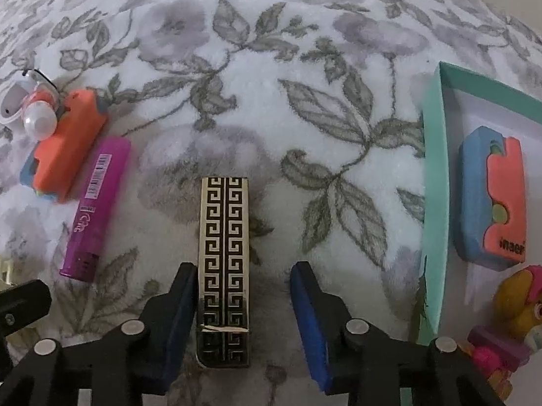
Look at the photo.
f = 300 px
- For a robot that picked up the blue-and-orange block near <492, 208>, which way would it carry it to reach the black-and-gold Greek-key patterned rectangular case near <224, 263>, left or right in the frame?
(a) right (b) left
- (b) left
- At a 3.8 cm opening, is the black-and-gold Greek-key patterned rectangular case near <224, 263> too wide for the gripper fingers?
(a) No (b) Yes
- (a) No
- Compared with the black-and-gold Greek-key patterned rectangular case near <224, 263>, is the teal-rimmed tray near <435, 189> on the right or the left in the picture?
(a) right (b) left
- (a) right
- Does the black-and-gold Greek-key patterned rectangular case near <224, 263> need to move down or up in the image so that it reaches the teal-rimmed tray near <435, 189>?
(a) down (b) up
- (b) up
